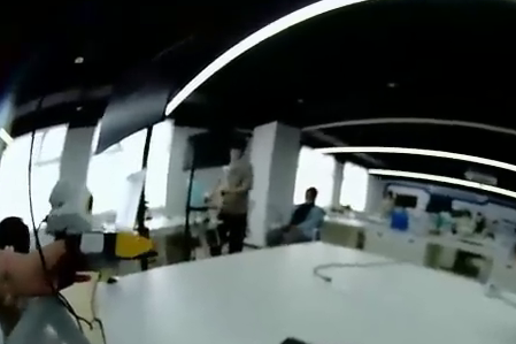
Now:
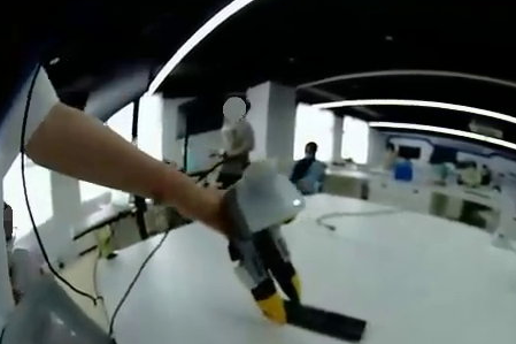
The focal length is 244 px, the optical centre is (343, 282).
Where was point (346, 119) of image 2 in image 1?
[347, 165]
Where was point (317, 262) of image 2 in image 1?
[314, 313]
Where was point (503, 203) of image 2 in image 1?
[497, 250]
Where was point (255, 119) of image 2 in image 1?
[259, 159]
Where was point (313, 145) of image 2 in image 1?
[313, 190]
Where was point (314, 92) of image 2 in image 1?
[318, 136]
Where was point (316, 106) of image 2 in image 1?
[319, 150]
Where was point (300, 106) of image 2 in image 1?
[304, 149]
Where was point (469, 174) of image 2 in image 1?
[464, 222]
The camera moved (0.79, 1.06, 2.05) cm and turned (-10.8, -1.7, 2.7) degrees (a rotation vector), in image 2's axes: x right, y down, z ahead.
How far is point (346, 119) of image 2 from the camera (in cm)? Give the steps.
In image 1: (347, 165)
Lens distortion: too large to triangulate
Estimated depth: about 462.8 cm
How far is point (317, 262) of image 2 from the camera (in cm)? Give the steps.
In image 1: (314, 313)
Lens distortion: small
With the camera's turn undone = (314, 313) rotated by (10.8, 1.7, -2.7) degrees = (322, 268)
Shift in y = 268 - 262 = 6 px, too small to triangulate
Estimated depth: about 50.2 cm
